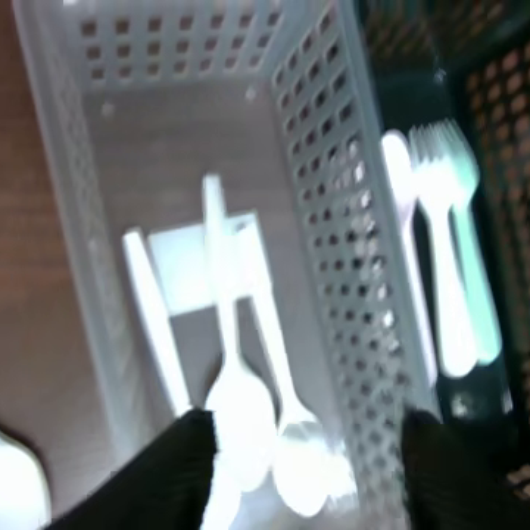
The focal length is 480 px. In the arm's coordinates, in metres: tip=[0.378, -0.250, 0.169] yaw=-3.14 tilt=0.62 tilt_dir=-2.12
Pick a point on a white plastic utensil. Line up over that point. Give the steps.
White plastic utensil: at (440, 192)
Where the gripper would land: (186, 345)
Error right in the picture ≈ 0.147 m
Error up in the picture ≈ 0.091 m
Picture right, in the arm's axes = (cos(yaw), sin(yaw)) = (cos(-3.14), sin(-3.14)) = (-1.000, -0.002)
Picture up, in the arm's axes = (-sin(yaw), cos(yaw)) = (0.002, -1.000)
Move = error right × picture right + error up × picture up = 0.147 × (-1.000, -0.002) + 0.091 × (0.002, -1.000) = (-0.147, -0.091) m
New position = tip + move = (0.378, -0.250) + (-0.147, -0.091) = (0.231, -0.341) m
Length of the move = √((-0.147)² + (-0.091)²) = 0.173 m
Lined up before moving (within 0.02 m)? 0.173 ≥ 0.02, so no
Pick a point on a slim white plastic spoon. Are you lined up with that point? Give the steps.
Slim white plastic spoon: at (172, 374)
Where the gripper would land: (186, 345)
Error right in the picture ≈ -0.006 m
Error up in the picture ≈ -0.016 m
Picture right, in the arm's axes = (cos(yaw), sin(yaw)) = (cos(-3.14), sin(-3.14)) = (-1.000, -0.002)
Picture up, in the arm's axes = (-sin(yaw), cos(yaw)) = (0.002, -1.000)
Move = error right × picture right + error up × picture up = -0.006 × (-1.000, -0.002) + (-0.016) × (0.002, -1.000) = (0.006, 0.016) m
New position = tip + move = (0.378, -0.250) + (0.006, 0.016) = (0.384, -0.234) m
Length of the move = √(0.006² + 0.016²) = 0.017 m
Lined up (within 0.02 m)? 0.017 < 0.02, so yes
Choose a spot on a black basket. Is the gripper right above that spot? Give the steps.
Black basket: at (470, 58)
Where the gripper would land: (186, 345)
Error right in the picture ≈ 0.155 m
Error up in the picture ≈ 0.169 m
Picture right, in the arm's axes = (cos(yaw), sin(yaw)) = (cos(-3.14), sin(-3.14)) = (-1.000, -0.002)
Picture up, in the arm's axes = (-sin(yaw), cos(yaw)) = (0.002, -1.000)
Move = error right × picture right + error up × picture up = 0.155 × (-1.000, -0.002) + 0.169 × (0.002, -1.000) = (-0.155, -0.169) m
New position = tip + move = (0.378, -0.250) + (-0.155, -0.169) = (0.223, -0.419) m
Length of the move = √((-0.155)² + (-0.169)²) = 0.229 m
Lined up (within 0.02 m)? 0.229 ≥ 0.02, so no
